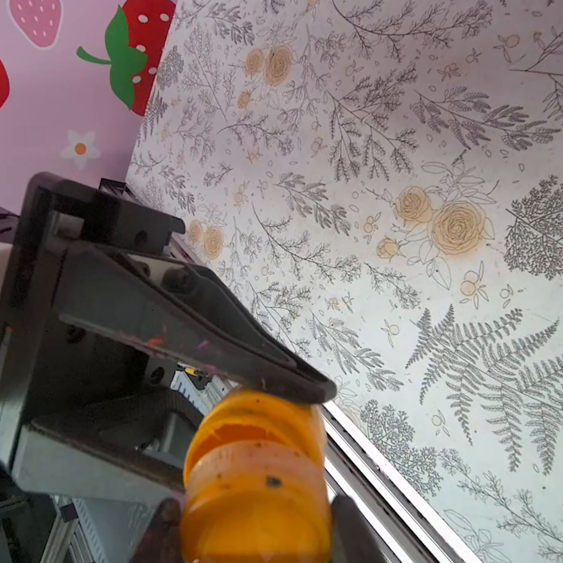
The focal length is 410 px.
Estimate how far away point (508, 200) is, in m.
0.293
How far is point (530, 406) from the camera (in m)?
0.281
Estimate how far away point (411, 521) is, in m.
0.341
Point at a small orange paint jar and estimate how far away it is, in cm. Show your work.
Pixel: (254, 525)
Endpoints: (186, 488), (327, 497)
Span in the image = sqrt((327 - 186)^2 + (497 - 488)^2) = 141 px
Physical span: about 2.9 cm
Distance = focal length * physical span / span in the image = 410 * 2.9 / 141 = 8.4 cm
